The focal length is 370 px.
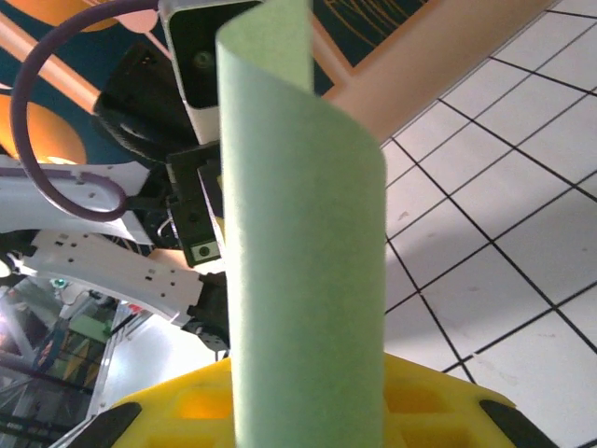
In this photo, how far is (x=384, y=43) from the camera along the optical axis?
25.35 inches

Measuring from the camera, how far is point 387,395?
0.228 feet

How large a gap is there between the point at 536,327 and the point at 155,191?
365 millimetres

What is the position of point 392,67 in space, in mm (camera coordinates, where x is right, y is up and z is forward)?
(171, 292, 668)

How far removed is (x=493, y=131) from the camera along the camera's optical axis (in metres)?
0.51

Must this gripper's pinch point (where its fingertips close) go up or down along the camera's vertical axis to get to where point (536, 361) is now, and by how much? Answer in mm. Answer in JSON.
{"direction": "down", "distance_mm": 84}

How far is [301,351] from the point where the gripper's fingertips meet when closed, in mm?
44

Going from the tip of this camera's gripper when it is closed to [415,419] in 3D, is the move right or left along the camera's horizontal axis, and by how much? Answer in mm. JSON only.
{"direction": "right", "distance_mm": 17}

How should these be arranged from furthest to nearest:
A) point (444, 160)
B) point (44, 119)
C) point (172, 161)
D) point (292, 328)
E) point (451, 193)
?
point (44, 119) > point (444, 160) > point (451, 193) > point (172, 161) > point (292, 328)

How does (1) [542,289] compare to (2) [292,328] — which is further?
(1) [542,289]

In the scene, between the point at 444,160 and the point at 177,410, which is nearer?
the point at 177,410

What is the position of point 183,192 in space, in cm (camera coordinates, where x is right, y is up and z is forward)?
(-5.7, 1.7, 18.2)

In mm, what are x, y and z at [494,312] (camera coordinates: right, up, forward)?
(200, -86, 372)

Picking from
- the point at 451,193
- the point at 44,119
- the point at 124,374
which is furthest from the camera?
the point at 124,374

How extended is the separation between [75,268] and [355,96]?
1.768 feet

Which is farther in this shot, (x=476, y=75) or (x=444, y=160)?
(x=476, y=75)

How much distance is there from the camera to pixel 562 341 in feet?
1.05

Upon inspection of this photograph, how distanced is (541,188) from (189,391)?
0.46m

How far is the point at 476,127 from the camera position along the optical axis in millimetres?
534

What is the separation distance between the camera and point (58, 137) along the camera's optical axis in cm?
59.8

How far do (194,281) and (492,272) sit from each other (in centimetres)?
35.8

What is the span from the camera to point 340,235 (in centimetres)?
5.3

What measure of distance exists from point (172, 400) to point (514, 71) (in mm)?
649

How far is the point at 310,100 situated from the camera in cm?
5.2

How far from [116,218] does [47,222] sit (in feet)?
0.31

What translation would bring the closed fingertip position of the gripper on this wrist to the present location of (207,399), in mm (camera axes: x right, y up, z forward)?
(-20, 1, -22)

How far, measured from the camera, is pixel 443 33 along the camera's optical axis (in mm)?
647
